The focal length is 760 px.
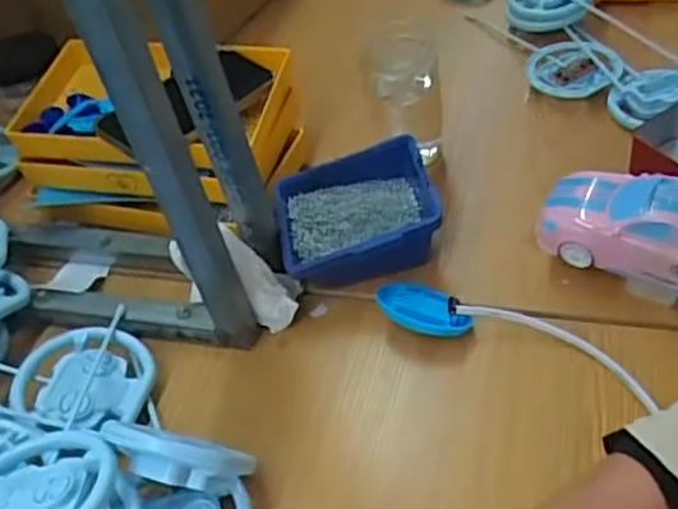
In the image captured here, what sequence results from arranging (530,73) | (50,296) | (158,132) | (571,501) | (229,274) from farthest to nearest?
(530,73), (50,296), (229,274), (158,132), (571,501)

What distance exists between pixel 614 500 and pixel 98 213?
0.553 metres

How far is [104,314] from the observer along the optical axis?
0.670 m

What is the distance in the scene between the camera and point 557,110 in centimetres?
75.4

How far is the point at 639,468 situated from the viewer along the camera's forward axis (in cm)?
33.6

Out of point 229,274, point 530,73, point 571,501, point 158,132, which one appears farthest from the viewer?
point 530,73

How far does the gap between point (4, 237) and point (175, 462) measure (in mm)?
325

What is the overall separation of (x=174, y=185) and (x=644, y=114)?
455mm

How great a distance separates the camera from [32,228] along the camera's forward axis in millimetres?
746

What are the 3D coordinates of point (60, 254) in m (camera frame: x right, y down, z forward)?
(-0.256, -0.001, 0.744)

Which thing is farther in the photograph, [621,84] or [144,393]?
[621,84]

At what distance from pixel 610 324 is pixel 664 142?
0.216 m

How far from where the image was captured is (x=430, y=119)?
2.404 ft

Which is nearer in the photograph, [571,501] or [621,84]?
[571,501]

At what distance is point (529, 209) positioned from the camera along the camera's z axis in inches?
27.69

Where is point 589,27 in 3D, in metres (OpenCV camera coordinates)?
(0.271, -0.247, 0.792)

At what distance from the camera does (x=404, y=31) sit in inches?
27.08

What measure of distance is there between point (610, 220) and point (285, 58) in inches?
13.12

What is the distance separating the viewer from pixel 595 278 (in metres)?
0.618

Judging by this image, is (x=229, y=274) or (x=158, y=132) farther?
(x=229, y=274)

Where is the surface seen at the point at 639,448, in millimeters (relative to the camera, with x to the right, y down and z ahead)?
(140, 91, 344)

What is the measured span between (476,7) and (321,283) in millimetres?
411

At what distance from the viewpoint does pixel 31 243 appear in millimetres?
740
